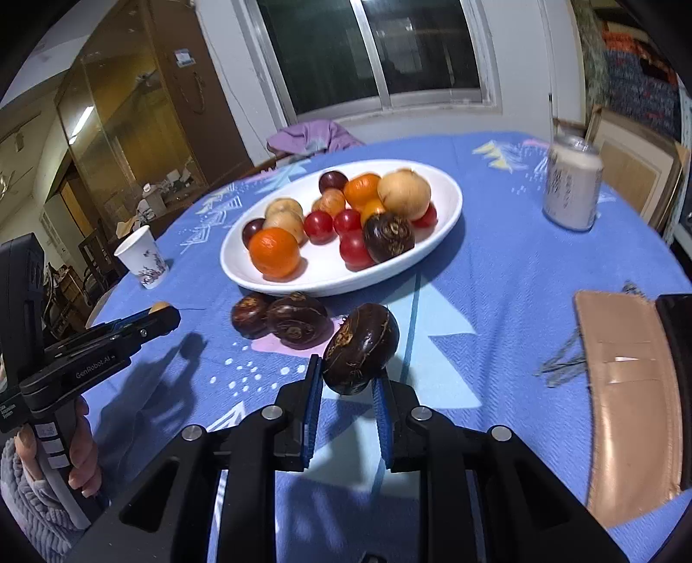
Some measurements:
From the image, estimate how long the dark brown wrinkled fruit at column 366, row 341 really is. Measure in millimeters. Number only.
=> 42
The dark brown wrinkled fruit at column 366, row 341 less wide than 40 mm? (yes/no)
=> Yes.
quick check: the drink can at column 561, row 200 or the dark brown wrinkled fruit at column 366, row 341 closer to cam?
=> dark brown wrinkled fruit
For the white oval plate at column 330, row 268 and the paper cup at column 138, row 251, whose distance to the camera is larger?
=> paper cup
